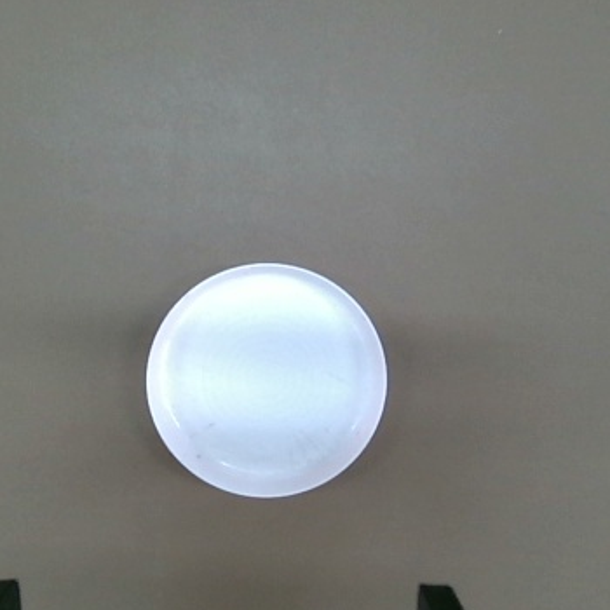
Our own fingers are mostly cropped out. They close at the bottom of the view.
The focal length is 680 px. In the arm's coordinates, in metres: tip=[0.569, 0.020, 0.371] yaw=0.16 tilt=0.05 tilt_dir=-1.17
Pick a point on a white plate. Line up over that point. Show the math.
White plate: pixel (267, 379)
Where the gripper would land: (244, 354)
Offset right in the picture ≈ 0.017 m
Offset up in the picture ≈ -0.020 m
Picture right, in the arm's axes = (cos(yaw), sin(yaw)) = (cos(0.16), sin(0.16)) = (0.987, 0.159)
Picture up, in the arm's axes = (-sin(yaw), cos(yaw)) = (-0.159, 0.987)
Move = offset right · picture right + offset up · picture up = 0.017 · (0.987, 0.159) + (-0.020) · (-0.159, 0.987) = (0.020, -0.017) m
Goal = tip + move = (0.569, 0.020) + (0.020, -0.017) = (0.589, 0.003) m
Length of the move = √(0.020² + (-0.017)²) = 0.026 m
Lined up already (within 0.02 m)? 0.026 ≥ 0.02, so no
